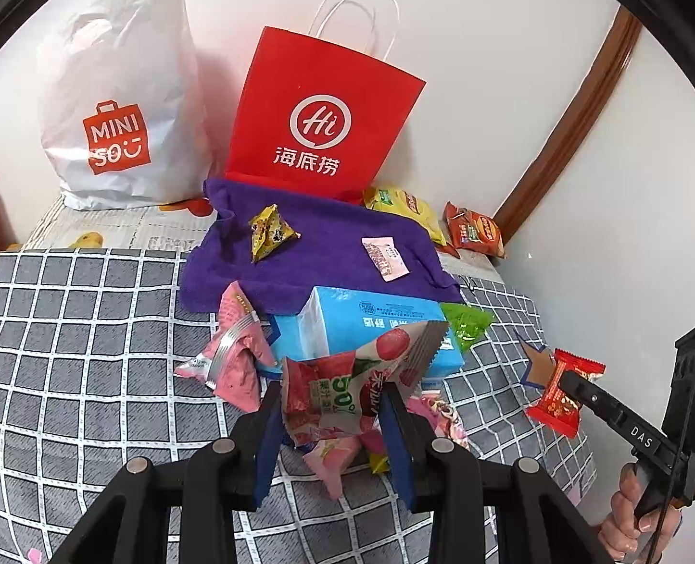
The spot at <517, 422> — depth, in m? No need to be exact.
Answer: 0.32m
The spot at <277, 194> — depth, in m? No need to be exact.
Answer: 0.42m
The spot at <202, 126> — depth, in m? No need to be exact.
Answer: 0.33m
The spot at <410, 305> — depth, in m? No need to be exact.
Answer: 0.31m
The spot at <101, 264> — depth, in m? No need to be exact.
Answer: 0.24m
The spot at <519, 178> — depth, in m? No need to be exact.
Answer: 0.66m
